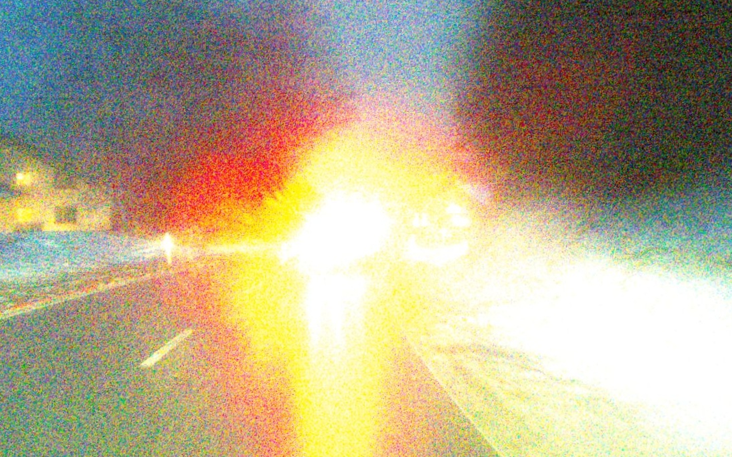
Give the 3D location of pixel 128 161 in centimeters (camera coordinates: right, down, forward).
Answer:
(-1282, -343, 5739)

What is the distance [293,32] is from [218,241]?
15163 mm

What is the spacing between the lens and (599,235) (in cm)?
1859

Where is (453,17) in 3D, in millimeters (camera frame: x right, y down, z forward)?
(2896, -6669, 35852)

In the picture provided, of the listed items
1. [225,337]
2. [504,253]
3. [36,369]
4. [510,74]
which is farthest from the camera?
[510,74]

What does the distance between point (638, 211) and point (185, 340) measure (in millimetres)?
8410

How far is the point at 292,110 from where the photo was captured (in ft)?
201

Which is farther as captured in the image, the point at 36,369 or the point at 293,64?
the point at 293,64

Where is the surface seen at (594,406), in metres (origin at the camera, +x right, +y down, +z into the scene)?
(1.86, 1.39, 8.95)

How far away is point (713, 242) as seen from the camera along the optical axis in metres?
13.1

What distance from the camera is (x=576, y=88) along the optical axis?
2909 cm

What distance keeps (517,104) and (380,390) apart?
2778 cm

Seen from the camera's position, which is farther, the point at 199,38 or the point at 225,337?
the point at 199,38

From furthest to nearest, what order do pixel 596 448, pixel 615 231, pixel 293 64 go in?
1. pixel 293 64
2. pixel 615 231
3. pixel 596 448

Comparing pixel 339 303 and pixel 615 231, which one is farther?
pixel 339 303

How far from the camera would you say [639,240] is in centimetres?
1613

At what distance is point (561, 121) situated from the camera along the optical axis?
1403 inches

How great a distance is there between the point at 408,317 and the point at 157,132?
3791cm

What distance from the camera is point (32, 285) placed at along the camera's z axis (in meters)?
21.3

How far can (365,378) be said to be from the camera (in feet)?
34.8

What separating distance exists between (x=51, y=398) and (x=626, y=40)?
1654 centimetres

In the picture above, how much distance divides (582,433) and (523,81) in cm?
2849

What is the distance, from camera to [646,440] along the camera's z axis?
7.58 meters
